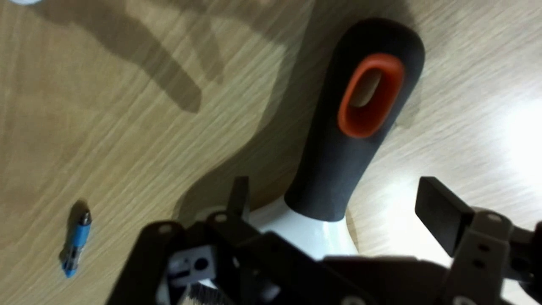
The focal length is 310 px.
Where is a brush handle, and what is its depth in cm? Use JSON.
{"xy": [343, 143], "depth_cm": 14.4}
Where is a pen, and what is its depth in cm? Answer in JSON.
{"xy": [70, 264], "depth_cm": 30.5}
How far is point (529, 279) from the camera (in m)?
0.11
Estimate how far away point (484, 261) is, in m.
0.09
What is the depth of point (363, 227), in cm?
22.3
